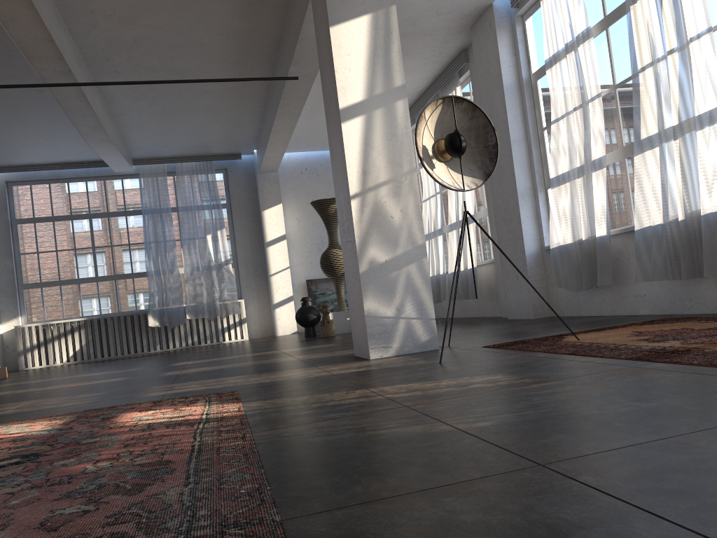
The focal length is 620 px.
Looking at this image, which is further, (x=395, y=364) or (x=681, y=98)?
(x=681, y=98)

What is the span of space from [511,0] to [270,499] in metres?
7.46

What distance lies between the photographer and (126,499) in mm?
1641

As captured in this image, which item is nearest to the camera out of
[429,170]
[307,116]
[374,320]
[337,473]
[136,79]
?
[337,473]

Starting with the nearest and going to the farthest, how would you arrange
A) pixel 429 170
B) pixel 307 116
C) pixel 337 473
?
pixel 337 473 < pixel 429 170 < pixel 307 116

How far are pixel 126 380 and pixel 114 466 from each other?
4244mm

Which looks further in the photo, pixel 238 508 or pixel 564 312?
pixel 564 312

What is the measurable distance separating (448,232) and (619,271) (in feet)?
14.0

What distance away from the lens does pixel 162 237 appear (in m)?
12.9

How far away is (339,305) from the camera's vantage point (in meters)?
10.7

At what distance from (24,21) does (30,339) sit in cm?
786

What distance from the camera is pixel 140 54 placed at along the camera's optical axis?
7934mm

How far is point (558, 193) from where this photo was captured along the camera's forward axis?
704 cm

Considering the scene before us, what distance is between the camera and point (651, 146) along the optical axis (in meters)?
5.50

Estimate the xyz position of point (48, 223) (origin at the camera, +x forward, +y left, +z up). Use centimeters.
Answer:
(1245, 675, 119)

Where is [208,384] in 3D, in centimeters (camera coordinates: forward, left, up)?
(455, 130, -75)

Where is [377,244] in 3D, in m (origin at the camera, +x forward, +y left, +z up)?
(4.99, 0.06, 0.30)

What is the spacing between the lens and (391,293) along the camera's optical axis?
4995 mm

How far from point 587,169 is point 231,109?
635 cm

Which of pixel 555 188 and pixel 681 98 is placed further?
pixel 555 188

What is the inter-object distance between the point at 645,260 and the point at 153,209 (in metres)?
10.2

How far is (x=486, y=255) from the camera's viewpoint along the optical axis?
9813 mm

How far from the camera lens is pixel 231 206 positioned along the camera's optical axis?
13419mm
